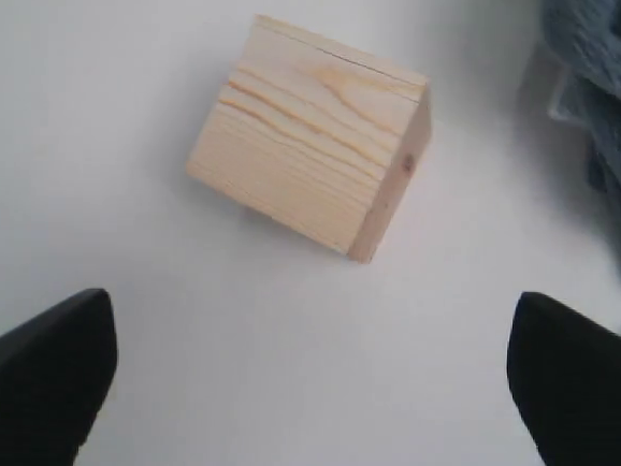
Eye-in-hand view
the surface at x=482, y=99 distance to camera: 27.4 centimetres.
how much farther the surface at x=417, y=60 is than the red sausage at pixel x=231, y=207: Not visible.
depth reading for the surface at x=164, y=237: 30.7 centimetres.
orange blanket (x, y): Not visible.
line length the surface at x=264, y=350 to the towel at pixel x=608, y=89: 20.0 centimetres.
